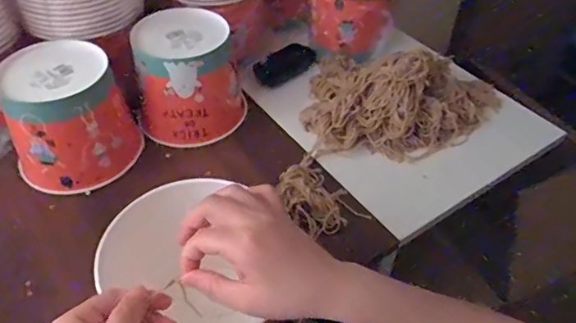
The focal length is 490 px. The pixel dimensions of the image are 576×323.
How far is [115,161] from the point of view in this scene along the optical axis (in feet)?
2.119

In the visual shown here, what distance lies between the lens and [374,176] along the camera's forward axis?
0.690 metres

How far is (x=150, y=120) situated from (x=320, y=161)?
0.828 feet

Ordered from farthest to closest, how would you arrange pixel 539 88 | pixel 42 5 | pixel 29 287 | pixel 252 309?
1. pixel 539 88
2. pixel 42 5
3. pixel 29 287
4. pixel 252 309

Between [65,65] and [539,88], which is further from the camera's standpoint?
[539,88]

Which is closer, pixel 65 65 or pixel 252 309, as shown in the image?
pixel 252 309

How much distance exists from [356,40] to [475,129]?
0.784 ft

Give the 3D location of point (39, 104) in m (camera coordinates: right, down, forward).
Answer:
(-0.288, -0.066, 0.568)

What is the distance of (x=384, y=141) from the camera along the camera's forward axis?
2.321 ft

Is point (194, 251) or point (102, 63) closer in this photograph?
point (194, 251)

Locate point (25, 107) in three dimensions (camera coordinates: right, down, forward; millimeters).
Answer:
(-304, -62, 567)

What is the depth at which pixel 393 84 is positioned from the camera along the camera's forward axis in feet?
2.274

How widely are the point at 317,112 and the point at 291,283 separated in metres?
0.420

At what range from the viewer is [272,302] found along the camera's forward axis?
0.330 m

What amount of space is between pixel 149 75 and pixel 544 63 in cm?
59.7

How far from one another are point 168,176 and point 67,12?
0.814 feet

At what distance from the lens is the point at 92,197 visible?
0.644 m

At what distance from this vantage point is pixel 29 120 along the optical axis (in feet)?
1.887

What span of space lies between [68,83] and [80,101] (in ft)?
0.110

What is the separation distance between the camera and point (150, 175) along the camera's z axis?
2.185 feet

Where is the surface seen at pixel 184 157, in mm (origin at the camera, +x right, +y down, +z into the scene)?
(-146, -5, 688)

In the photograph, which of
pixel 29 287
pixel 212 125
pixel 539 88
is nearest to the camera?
pixel 29 287

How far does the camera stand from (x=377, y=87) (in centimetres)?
69.7
